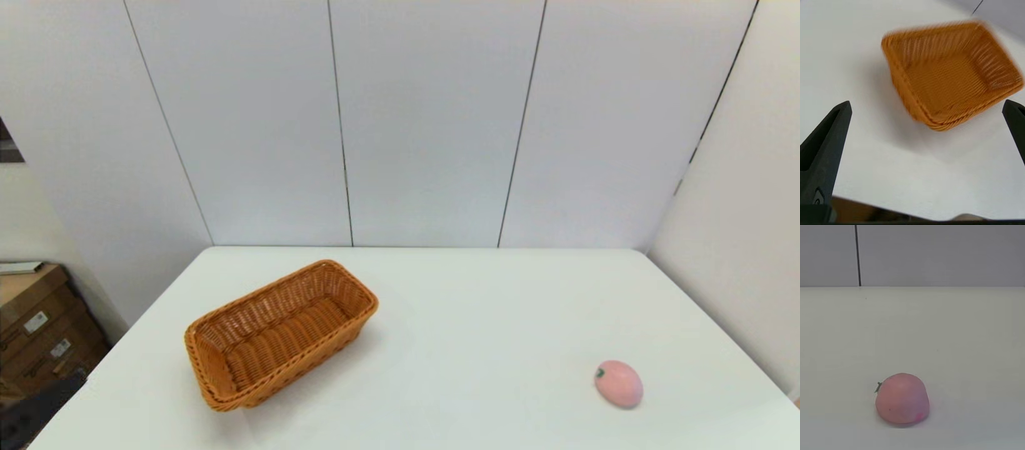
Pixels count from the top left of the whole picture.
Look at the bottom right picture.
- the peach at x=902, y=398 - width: 5.8 centimetres
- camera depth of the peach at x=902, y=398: 34.5 centimetres
